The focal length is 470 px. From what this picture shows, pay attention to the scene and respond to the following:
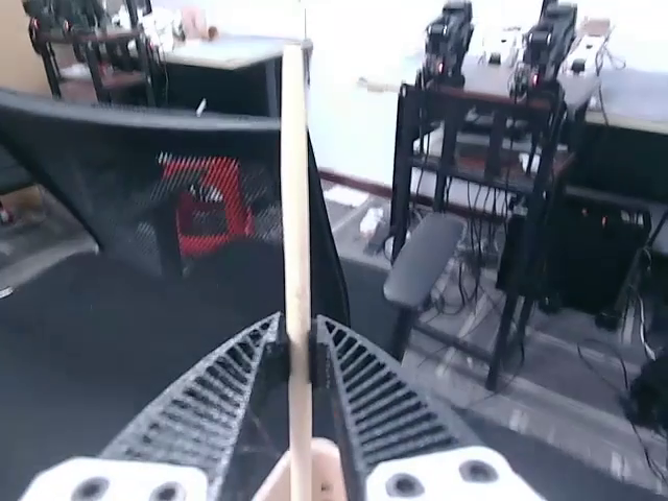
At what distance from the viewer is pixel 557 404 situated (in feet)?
4.236

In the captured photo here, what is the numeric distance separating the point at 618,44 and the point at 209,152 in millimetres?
1553

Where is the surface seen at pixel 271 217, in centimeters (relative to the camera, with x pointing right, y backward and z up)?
(-5.5, -46.0, 2.6)

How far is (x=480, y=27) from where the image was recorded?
1.594 meters

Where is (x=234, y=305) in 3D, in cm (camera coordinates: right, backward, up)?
(-11.0, -55.5, -7.2)

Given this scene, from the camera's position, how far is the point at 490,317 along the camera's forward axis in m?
1.579

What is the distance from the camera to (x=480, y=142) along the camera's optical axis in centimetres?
125.1

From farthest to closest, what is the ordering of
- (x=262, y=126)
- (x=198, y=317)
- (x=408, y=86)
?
(x=408, y=86) > (x=198, y=317) > (x=262, y=126)

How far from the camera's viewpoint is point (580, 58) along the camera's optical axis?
47.29 inches

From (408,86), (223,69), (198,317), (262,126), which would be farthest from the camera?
(223,69)

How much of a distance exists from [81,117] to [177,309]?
0.229m

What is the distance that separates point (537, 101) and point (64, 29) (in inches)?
68.99

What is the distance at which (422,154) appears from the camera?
127.5cm

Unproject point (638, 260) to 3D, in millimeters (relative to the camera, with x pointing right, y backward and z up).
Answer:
(938, -1439, -49)

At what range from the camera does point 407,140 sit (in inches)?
49.36

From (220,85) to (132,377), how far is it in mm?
1770

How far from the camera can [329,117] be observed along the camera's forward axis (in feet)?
7.452

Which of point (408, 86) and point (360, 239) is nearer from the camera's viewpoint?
point (408, 86)

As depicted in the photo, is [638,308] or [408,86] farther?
[638,308]

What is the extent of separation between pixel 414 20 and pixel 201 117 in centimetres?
166.8

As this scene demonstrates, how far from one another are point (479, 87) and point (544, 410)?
0.858m

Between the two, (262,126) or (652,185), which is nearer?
(262,126)

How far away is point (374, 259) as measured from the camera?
75.36 inches
